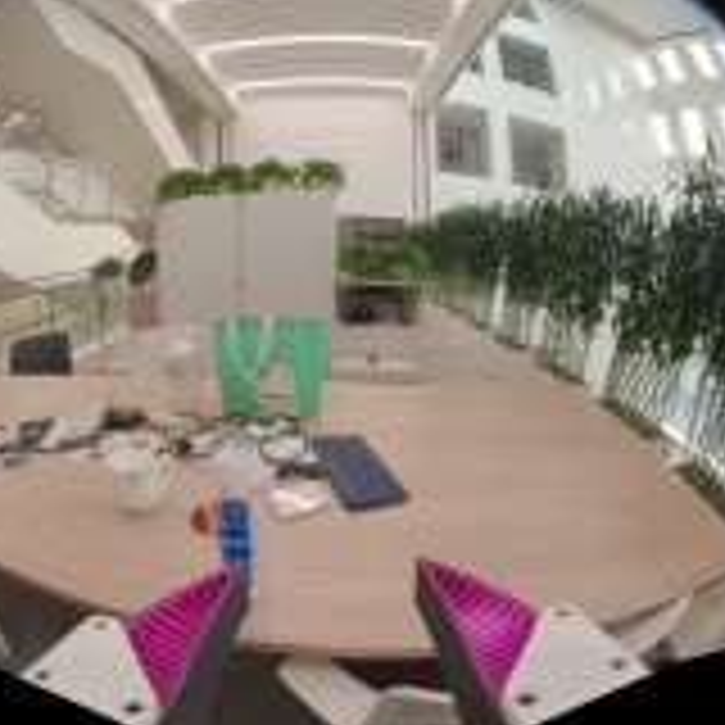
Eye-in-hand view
**Seen from the camera, which is farther off, the surface at (636, 351) or the surface at (2, 500)?**
The surface at (636, 351).

**What distance separates the surface at (509, 246) from the camera?**
~356.1cm.

**How far does the camera sit from the large oval wooden table at pixel (459, 546)?**
~57.4cm.

**Tell me if the white cup at pixel (133, 478) is beyond 30cm from the camera.**
Yes.

**Going by depth from the camera, is the surface at (636, 328) the nearer one relative to the surface at (151, 432)?**
No.

